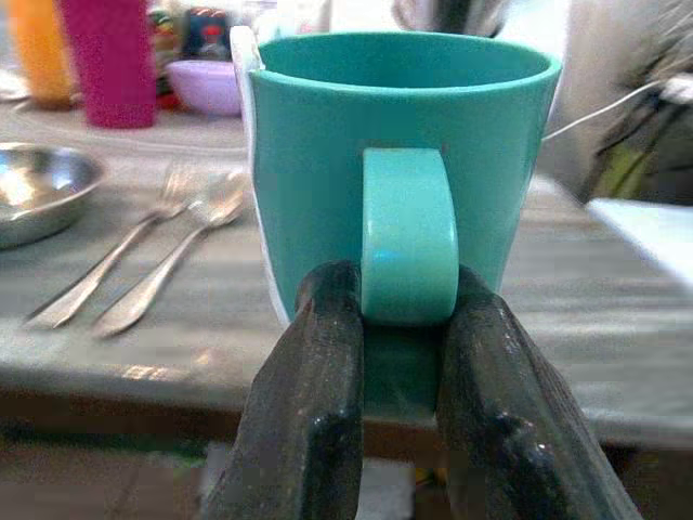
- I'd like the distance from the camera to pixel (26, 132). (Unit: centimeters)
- I'd estimate 48.8 centimeters.
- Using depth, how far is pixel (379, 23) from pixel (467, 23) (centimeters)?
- Looks like 11.3 centimeters.
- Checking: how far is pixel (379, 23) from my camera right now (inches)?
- About 22.0 inches.
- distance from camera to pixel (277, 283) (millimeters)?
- 128 millimeters or so.
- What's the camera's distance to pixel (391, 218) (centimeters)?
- Roughly 7.1 centimeters from the viewpoint.
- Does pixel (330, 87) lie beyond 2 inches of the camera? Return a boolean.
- True
